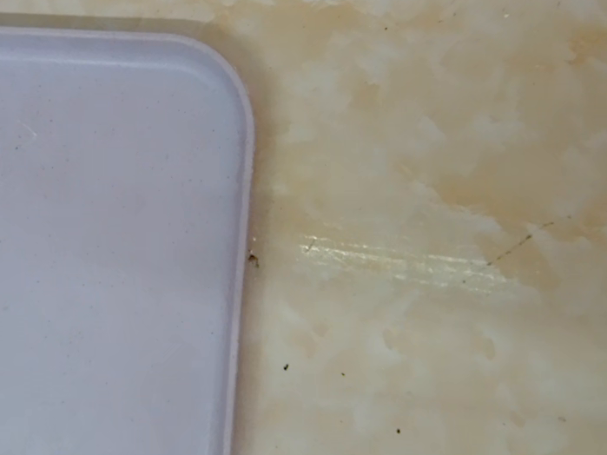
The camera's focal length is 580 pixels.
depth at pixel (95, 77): 21.2cm
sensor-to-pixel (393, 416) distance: 21.8cm
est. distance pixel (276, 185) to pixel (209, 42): 5.7cm
